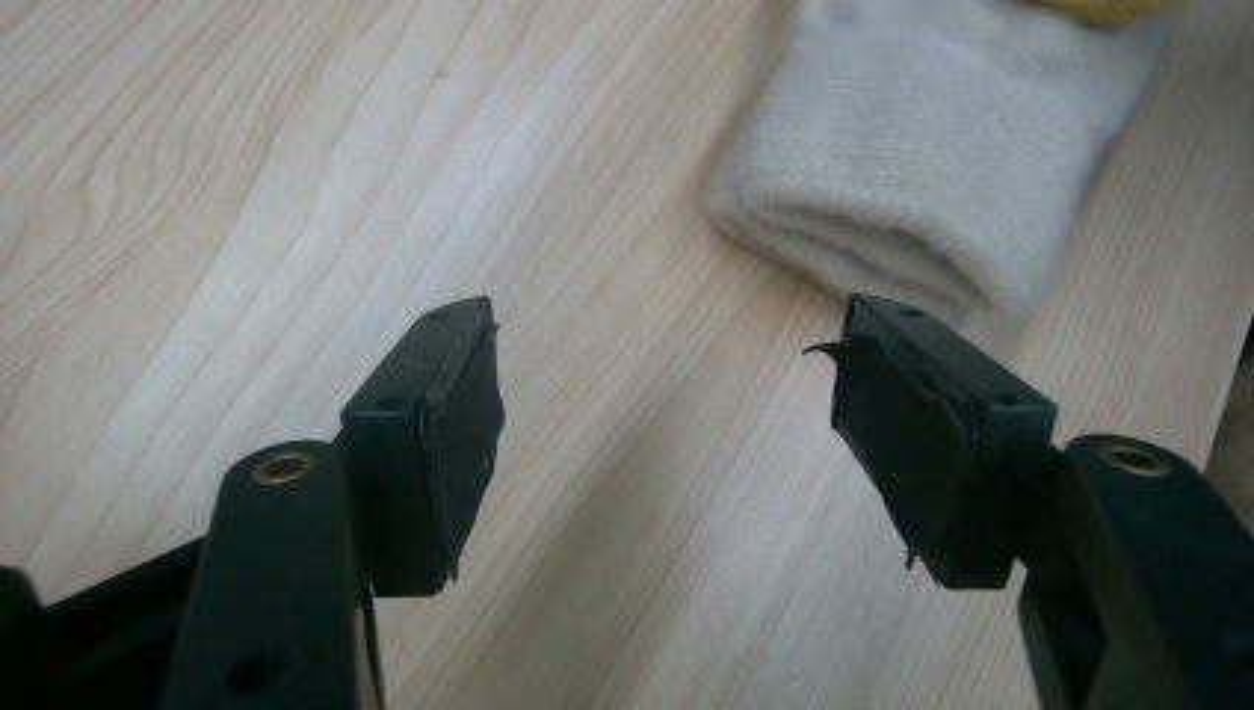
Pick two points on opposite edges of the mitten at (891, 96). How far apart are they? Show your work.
Actual size ~ 7.9 cm
Endpoints: (786, 45), (1084, 190)
Size in pixels = sqrt((1084 - 786)**2 + (190 - 45)**2) = 331 px
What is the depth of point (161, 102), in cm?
16.8
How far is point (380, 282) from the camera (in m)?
0.159
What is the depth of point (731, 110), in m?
0.186
